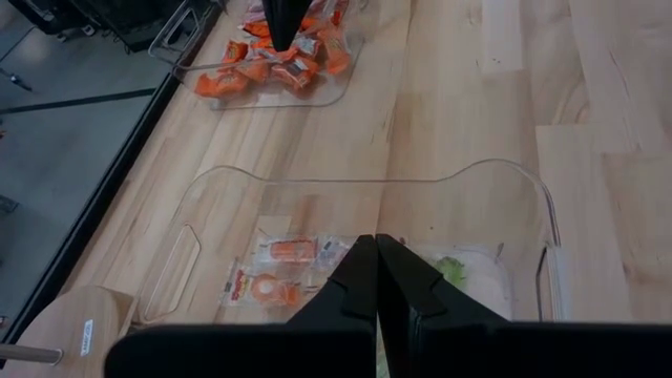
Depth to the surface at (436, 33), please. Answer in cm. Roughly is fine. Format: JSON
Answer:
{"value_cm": 44}
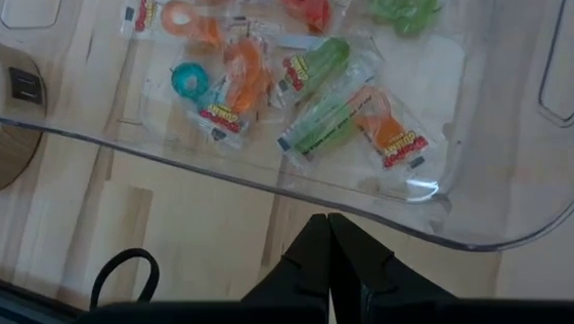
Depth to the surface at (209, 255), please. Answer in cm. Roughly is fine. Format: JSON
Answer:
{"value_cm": 23}
